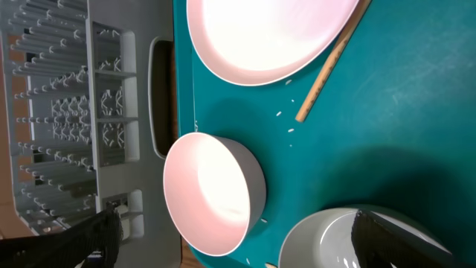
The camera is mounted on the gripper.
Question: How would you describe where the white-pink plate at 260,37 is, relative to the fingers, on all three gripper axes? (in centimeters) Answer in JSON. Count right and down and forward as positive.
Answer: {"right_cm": 2.3, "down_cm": -5.8, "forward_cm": 17.9}

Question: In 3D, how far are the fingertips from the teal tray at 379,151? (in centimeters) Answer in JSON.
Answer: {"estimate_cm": 13.7}

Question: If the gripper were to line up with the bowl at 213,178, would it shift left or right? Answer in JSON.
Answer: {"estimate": "left"}

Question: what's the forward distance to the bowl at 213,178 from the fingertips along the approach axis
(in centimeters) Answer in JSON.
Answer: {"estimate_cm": 16.3}

